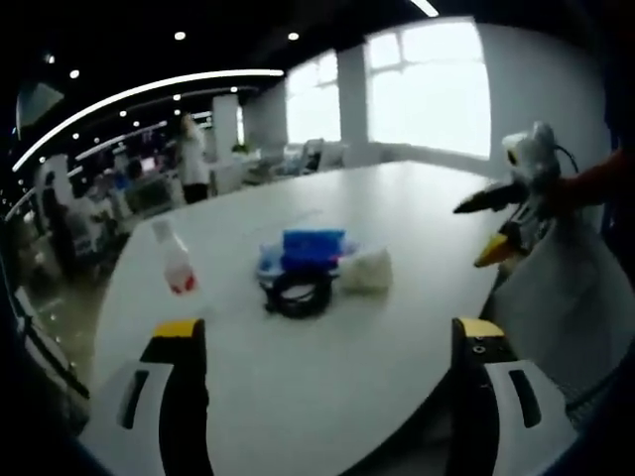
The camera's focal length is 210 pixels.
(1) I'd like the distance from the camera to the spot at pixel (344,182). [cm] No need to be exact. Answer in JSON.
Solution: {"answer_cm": 109}
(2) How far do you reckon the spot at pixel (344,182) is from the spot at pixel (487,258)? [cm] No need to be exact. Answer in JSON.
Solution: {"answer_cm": 96}
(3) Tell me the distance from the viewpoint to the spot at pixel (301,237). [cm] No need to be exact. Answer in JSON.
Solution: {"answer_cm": 43}
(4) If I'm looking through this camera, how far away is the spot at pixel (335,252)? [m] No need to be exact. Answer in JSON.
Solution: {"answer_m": 0.42}
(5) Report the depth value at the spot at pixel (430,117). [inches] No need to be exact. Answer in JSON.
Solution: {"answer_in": 80}
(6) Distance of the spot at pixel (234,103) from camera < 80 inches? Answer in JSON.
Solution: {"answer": false}
